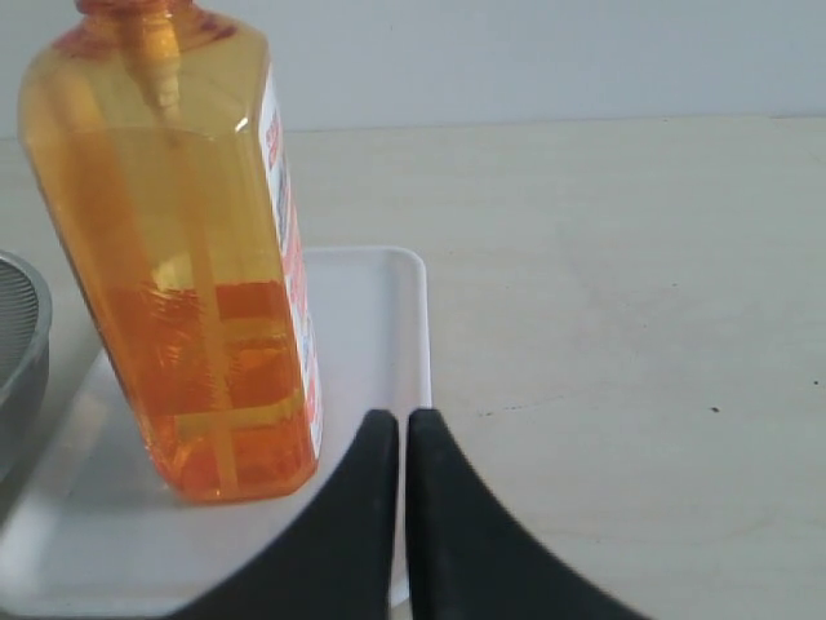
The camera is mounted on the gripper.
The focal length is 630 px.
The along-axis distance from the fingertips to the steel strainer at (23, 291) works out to 22.2 cm.
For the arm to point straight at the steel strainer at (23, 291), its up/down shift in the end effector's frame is 5.2 cm down.
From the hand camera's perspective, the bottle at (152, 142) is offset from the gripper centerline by 4.3 cm up.
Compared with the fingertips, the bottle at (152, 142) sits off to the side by 7.8 cm left.
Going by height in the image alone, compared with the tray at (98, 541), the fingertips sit higher.
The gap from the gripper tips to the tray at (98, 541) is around 24.5 cm.
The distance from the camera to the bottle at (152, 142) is 19.9 cm.
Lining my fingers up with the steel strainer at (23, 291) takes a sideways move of 20.4 cm left.
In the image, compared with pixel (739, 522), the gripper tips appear higher.
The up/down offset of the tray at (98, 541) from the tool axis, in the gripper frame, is 14.4 cm down.
